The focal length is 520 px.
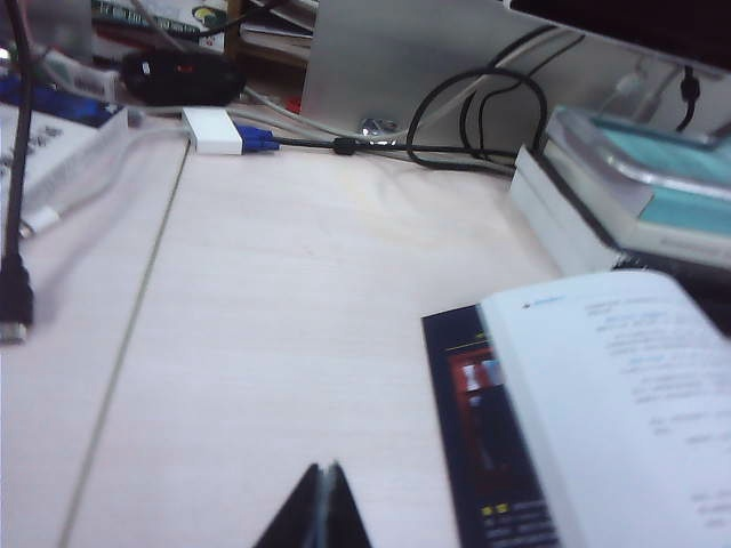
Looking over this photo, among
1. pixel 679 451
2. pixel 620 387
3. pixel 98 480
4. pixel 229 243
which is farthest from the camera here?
pixel 229 243

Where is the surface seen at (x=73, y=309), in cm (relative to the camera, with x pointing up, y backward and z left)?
(-1.8, -27.4, 15.8)

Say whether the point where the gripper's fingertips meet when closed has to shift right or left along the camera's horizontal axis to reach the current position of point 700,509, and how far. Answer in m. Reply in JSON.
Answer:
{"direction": "right", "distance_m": 0.142}

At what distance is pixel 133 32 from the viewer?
0.49m

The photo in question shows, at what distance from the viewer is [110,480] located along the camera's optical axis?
0.689ft

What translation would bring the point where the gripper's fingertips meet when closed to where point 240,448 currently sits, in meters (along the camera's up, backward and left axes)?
(-0.040, -0.141, 0.052)

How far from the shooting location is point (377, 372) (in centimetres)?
29.5

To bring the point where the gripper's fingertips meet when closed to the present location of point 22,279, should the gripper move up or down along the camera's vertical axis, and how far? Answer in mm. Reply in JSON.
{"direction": "up", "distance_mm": 36}

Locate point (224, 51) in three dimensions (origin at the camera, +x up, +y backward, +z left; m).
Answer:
(0.229, -0.534, 0.154)

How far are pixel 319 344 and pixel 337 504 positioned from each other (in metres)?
0.22

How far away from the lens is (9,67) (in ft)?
1.38

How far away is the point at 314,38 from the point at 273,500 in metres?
0.43

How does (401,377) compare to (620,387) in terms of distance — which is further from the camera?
(401,377)

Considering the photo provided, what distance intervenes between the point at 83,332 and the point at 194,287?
0.07 metres

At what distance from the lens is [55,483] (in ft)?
0.67

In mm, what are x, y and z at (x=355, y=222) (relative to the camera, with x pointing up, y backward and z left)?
(44, -424, 16)

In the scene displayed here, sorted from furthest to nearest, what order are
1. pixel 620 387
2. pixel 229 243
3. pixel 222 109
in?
pixel 222 109 > pixel 229 243 > pixel 620 387

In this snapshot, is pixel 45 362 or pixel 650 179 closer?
pixel 45 362

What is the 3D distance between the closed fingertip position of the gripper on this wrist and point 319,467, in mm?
154

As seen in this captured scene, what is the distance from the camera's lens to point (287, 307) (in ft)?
1.05

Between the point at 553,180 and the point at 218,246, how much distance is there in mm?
308

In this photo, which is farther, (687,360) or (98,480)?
(687,360)

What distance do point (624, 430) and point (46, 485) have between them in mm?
248

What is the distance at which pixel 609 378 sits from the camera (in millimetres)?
269

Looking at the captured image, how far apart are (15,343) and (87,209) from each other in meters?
0.12

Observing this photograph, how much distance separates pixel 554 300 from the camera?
32.0 cm

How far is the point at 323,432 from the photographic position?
0.25 metres
